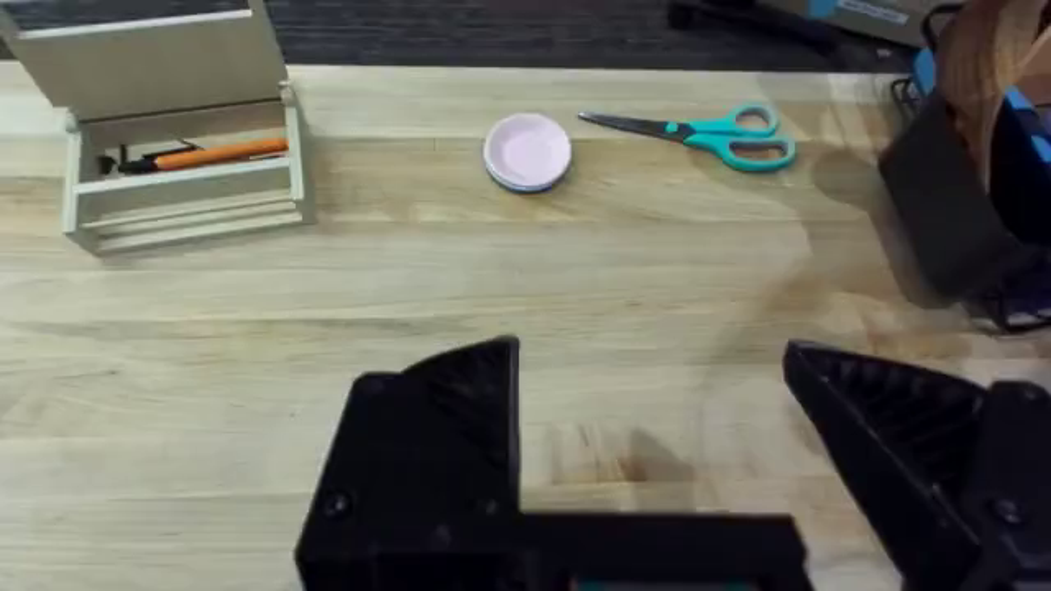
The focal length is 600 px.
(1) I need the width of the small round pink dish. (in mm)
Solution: ~83 mm
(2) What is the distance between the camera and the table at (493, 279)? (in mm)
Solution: ~520 mm
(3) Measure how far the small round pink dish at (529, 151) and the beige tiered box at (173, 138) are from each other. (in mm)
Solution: ~325 mm
